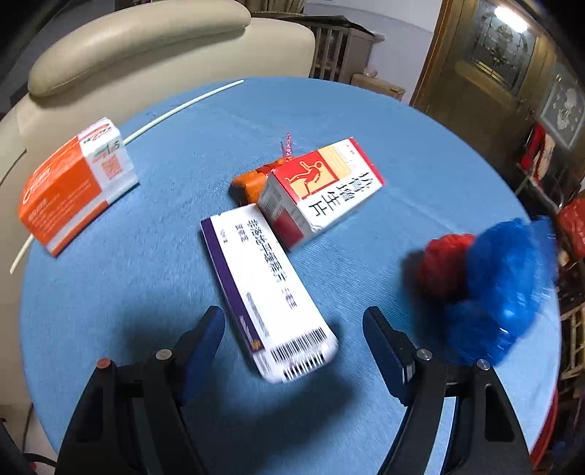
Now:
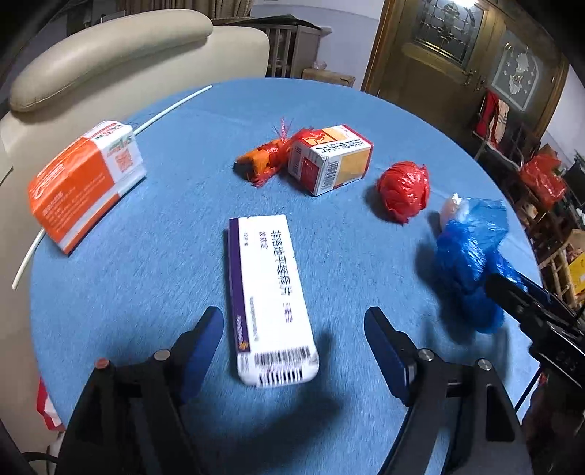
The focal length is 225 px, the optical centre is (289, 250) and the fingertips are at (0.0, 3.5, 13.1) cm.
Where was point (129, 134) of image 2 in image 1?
[117, 139]
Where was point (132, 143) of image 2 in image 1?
[120, 148]
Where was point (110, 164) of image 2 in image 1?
[97, 172]
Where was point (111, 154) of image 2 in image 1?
[97, 161]
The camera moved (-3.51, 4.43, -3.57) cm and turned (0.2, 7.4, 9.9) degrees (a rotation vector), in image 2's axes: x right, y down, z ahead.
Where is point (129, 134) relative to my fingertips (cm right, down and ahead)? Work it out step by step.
In image 1: (117, 139)
Lens distortion: too large to triangulate
Depth ≈ 16.1 cm
Right of the camera ≈ -16.2 cm
Down from the camera ≈ -11.8 cm
From the fingertips = (right, down, depth) − fingertips = (-16.2, -11.8, 16.1) − (0.0, 3.5, 13.1) = (-16.2, -15.3, 3.0) cm
Is that point where the fingertips would close? no
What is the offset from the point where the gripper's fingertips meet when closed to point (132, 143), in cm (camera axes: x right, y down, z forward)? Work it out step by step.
In image 1: (120, 148)
Lens distortion: too large to triangulate
Depth ≈ 16.9 cm
Right of the camera ≈ -16.2 cm
Down from the camera ≈ -11.1 cm
From the fingertips = (right, down, depth) − fingertips = (-16.2, -11.1, 16.9) − (0.0, 3.5, 13.1) = (-16.2, -14.6, 3.8) cm
Is that point where the fingertips would close? no
